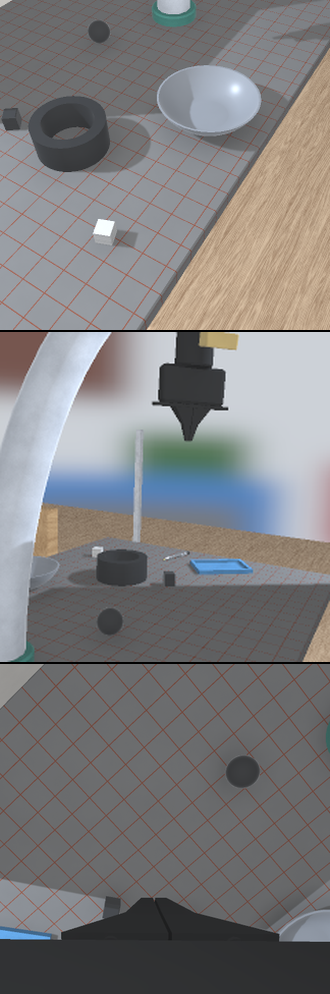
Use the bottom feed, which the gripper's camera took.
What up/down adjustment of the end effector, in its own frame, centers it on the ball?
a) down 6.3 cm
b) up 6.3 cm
b)
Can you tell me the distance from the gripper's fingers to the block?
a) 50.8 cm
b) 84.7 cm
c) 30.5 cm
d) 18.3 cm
c)
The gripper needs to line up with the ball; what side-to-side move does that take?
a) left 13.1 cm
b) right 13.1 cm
b)
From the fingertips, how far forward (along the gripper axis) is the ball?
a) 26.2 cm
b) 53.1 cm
a)
